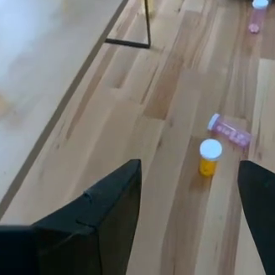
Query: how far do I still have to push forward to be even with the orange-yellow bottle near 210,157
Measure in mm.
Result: ~200 millimeters
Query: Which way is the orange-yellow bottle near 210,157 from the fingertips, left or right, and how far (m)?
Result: 0.037 meters to the right
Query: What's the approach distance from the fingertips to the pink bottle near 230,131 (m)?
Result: ~0.283 meters
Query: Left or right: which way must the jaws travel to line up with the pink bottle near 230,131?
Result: Right
